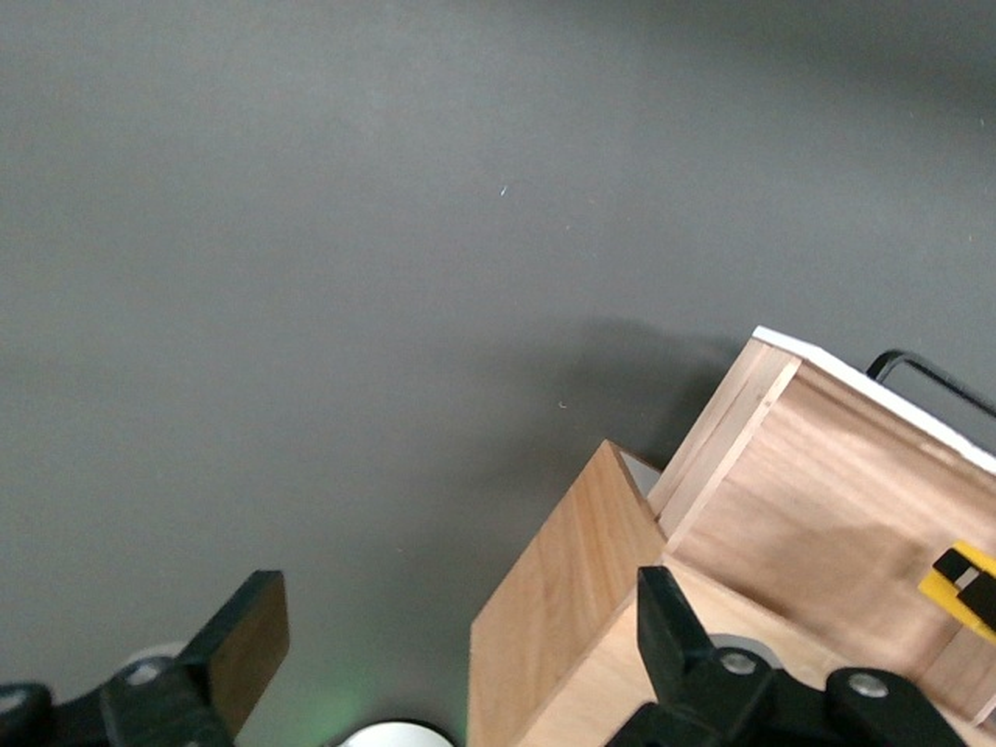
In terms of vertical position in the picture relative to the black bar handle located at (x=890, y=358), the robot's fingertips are further down.
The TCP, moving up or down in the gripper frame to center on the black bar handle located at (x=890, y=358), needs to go 5.4 centimeters up.
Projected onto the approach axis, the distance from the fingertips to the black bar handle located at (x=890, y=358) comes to 26.6 centimeters.
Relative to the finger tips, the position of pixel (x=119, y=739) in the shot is lower.
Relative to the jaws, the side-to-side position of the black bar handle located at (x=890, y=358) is 28.5 centimeters right.
